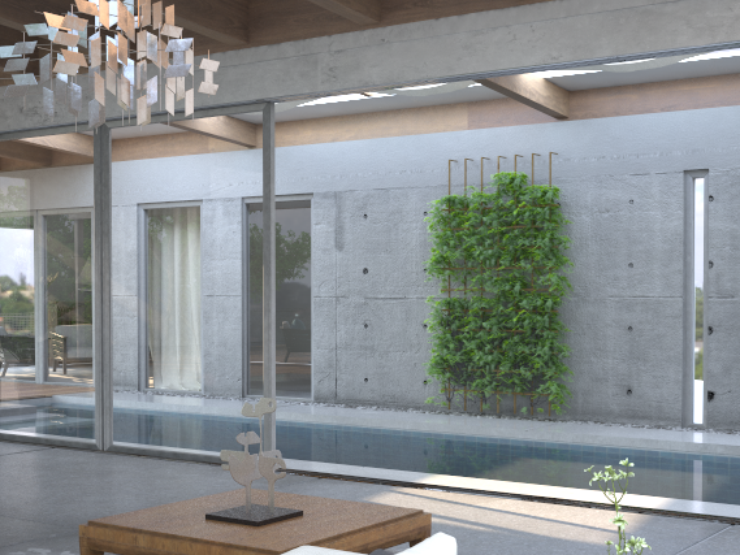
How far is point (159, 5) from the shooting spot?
4293 millimetres

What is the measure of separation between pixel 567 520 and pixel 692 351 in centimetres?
488

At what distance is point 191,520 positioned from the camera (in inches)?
193

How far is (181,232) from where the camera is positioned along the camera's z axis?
9.15 m

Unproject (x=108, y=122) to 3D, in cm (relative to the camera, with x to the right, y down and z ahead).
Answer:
(-215, -127, 963)

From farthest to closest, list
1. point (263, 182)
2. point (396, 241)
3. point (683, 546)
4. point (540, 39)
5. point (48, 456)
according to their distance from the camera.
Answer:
point (396, 241), point (48, 456), point (263, 182), point (540, 39), point (683, 546)

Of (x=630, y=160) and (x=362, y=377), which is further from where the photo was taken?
(x=362, y=377)

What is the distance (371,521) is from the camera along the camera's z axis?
15.9ft

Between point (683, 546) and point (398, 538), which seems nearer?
point (398, 538)

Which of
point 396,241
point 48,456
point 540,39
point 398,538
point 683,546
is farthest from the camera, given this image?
point 396,241

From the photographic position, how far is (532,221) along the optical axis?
1174cm

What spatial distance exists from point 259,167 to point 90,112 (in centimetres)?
442

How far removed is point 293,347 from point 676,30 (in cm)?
806

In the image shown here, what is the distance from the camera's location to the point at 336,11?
763 centimetres

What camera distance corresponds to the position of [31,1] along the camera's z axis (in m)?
8.41

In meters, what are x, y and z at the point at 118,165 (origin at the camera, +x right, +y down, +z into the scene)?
(-2.05, -0.91, 9.57)

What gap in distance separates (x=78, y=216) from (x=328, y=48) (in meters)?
2.98

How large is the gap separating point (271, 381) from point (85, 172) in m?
2.64

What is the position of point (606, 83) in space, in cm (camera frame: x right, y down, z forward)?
(235, -192, 1147)

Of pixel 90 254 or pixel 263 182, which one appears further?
pixel 90 254

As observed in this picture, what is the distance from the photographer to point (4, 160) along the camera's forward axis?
10426 mm

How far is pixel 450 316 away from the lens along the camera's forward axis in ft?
40.4

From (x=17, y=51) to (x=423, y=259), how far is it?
8591mm
